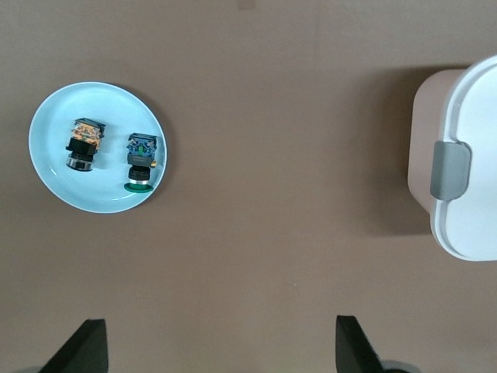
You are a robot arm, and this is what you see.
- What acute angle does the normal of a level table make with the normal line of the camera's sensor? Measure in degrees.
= 20
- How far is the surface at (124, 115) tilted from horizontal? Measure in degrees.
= 3
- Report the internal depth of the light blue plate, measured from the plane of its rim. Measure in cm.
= 1.4
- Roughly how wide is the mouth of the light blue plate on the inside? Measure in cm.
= 17.3
